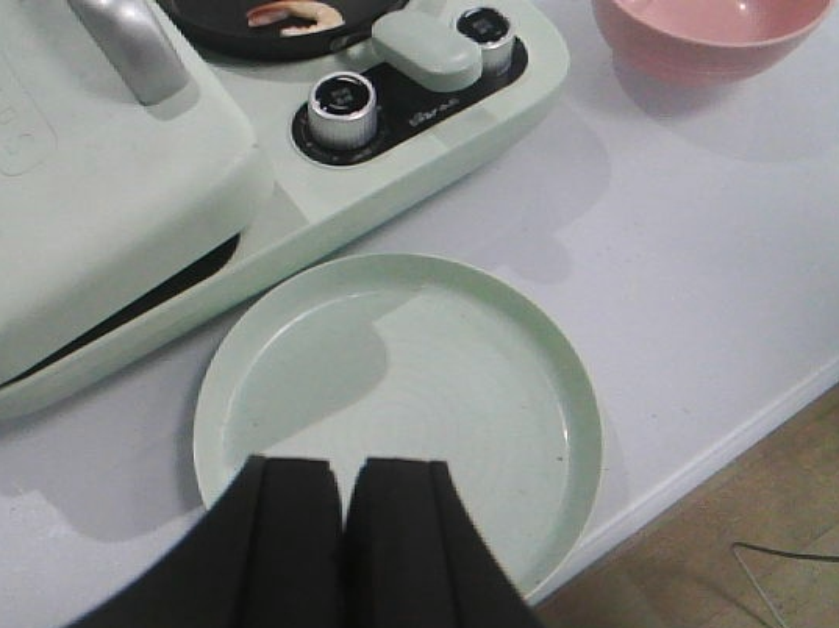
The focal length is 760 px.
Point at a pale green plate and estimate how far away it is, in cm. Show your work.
Location: (375, 355)
Endpoints: (217, 350), (600, 460)
Span in the image = √((600 − 217)² + (460 − 350)²) = 398 px
Actual span ≈ 18.3 cm
Depth = focal length × actual span ÷ span in the image = 760 × 18.3 ÷ 398 = 34.9 cm
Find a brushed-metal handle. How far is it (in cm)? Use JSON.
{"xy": [125, 30], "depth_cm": 28.8}
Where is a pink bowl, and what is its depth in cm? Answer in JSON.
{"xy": [696, 42], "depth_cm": 40.6}
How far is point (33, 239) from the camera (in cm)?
29.6
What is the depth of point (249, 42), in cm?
39.2
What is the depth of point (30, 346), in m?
0.303
